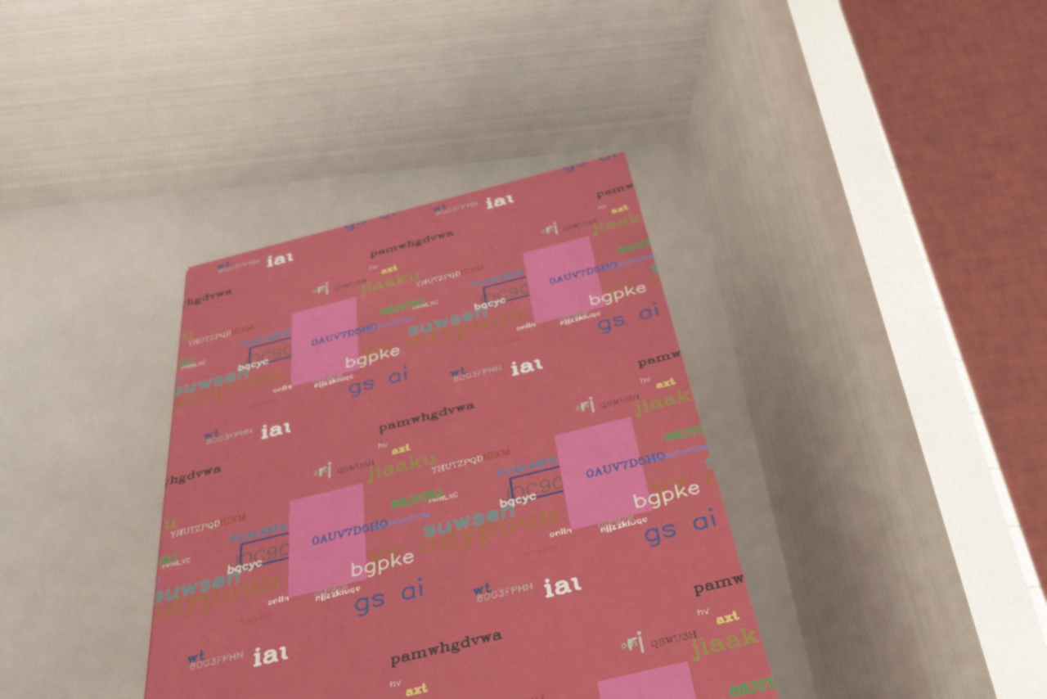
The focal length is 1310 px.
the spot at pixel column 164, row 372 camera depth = 38.6 cm
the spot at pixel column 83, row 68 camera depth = 35.9 cm
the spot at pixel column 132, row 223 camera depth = 41.0 cm
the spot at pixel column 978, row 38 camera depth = 165.4 cm
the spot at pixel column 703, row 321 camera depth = 39.7 cm
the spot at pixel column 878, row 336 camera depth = 26.8 cm
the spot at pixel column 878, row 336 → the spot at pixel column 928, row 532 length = 4.1 cm
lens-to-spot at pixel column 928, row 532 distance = 25.2 cm
